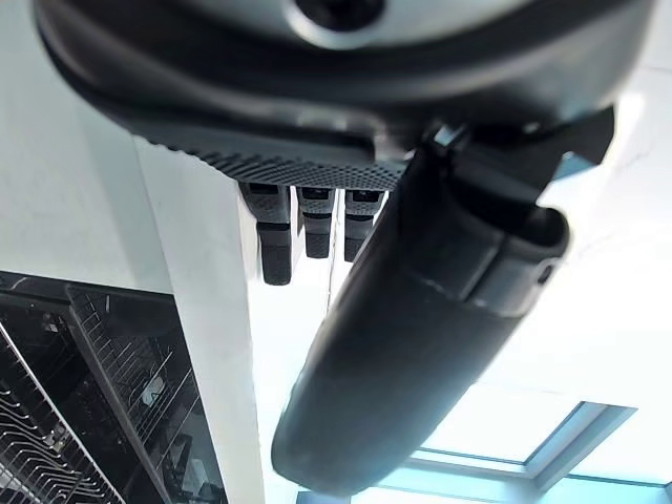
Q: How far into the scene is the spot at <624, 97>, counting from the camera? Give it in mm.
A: 404 millimetres
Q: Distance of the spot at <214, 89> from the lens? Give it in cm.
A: 4.6 centimetres
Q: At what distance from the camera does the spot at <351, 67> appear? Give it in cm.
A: 4.4 centimetres
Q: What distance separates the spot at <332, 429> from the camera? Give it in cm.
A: 7.1 centimetres
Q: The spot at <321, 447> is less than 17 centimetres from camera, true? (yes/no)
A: Yes
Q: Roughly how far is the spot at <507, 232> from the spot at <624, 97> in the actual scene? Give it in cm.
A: 52.6 centimetres
